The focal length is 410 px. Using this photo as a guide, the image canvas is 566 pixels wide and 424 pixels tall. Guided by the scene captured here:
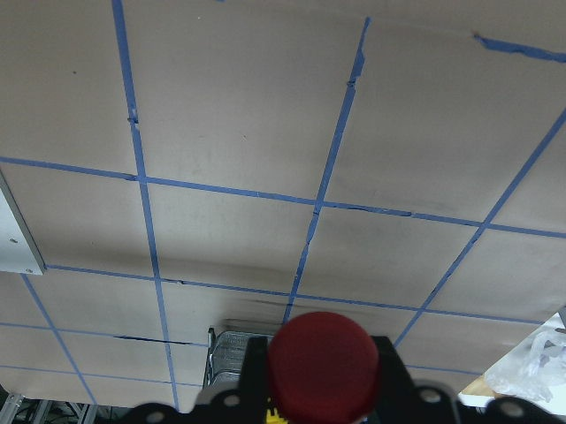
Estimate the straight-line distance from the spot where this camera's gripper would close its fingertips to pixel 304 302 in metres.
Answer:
0.597

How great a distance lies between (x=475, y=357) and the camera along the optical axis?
876 mm

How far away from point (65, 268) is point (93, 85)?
38.9cm

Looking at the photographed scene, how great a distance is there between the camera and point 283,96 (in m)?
0.448

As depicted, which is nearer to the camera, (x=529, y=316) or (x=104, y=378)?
(x=529, y=316)

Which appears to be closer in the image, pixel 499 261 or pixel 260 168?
pixel 260 168

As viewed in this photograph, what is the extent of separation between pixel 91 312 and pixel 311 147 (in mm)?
591

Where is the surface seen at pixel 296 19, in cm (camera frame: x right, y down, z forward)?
(0.9, -18.2, 38.9)

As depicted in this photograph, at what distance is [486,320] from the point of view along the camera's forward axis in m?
0.765

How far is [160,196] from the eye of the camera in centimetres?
56.7

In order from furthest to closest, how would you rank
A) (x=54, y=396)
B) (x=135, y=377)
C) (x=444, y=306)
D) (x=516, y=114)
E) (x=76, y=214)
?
(x=54, y=396), (x=135, y=377), (x=444, y=306), (x=76, y=214), (x=516, y=114)

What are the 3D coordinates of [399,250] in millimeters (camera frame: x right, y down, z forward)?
(173, 60, 629)

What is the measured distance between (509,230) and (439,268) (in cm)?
12.3

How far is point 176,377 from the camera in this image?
103.0 cm

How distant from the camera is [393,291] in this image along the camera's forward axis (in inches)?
27.88

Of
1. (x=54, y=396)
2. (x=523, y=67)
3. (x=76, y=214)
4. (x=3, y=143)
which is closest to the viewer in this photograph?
(x=523, y=67)

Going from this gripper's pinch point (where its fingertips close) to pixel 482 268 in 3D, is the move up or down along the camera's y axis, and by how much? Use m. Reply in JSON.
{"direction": "down", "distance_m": 0.034}

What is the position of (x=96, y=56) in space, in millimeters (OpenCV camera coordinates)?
(-197, -161, 423)

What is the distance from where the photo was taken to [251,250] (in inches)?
25.43

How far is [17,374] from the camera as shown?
3.508ft

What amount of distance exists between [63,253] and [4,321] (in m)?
0.333

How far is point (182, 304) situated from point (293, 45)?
1.769 feet

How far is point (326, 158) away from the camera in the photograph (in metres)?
0.507

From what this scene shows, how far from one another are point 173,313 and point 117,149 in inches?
15.70

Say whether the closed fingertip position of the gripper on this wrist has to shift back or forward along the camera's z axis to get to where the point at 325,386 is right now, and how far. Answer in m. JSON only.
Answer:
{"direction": "back", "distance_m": 0.033}

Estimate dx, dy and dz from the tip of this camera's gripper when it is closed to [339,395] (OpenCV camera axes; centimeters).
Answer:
(0.4, -0.2, -3.4)

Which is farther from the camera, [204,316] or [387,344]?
[204,316]
